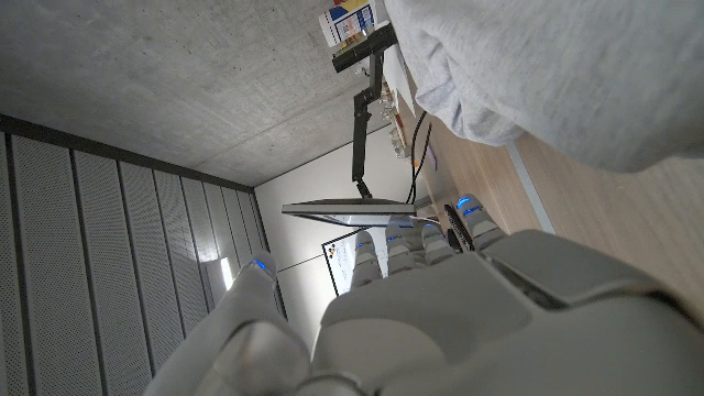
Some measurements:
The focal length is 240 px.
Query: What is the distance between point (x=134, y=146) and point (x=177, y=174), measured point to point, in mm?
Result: 303 mm
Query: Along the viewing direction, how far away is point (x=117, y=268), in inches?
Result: 46 in
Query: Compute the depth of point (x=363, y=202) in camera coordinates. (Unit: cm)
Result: 65 cm
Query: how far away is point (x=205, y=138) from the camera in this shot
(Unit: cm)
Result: 159 cm
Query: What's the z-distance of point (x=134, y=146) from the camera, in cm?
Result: 142 cm
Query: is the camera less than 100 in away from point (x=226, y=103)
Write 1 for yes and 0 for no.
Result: 1
